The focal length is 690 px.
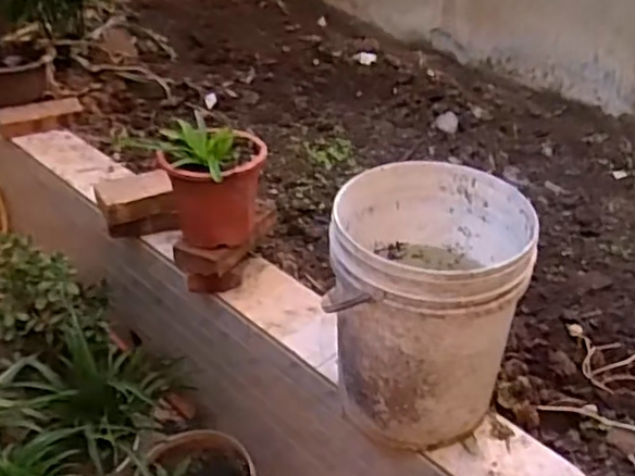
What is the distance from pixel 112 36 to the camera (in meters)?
2.40

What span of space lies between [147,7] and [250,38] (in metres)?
0.42

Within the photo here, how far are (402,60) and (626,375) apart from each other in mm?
1696

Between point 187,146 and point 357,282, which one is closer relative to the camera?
point 357,282

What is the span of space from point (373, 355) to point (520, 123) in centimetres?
143.0

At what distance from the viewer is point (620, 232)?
1634 mm

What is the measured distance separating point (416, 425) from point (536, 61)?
1.67m

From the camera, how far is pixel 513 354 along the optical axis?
1.26 m

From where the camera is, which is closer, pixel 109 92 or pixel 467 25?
pixel 109 92

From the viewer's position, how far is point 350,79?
8.110 feet

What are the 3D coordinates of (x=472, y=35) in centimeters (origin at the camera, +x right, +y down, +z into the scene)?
(56.3, -73.7, 248.6)

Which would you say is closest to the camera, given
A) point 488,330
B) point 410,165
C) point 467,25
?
point 488,330

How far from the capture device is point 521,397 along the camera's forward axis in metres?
1.18

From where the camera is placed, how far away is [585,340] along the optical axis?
4.218 ft

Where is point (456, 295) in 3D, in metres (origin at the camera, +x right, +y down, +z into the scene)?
(0.179, 0.074, 0.882)

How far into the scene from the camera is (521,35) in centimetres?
234.8

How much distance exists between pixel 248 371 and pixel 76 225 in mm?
735

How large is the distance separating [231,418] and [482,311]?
0.97m

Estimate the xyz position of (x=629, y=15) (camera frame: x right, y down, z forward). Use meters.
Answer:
(0.925, -0.661, 2.008)

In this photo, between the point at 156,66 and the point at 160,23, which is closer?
the point at 156,66

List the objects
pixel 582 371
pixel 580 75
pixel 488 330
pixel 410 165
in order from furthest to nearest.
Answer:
pixel 580 75, pixel 582 371, pixel 410 165, pixel 488 330

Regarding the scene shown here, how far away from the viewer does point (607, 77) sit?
2.15 metres

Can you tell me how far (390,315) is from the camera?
939 mm
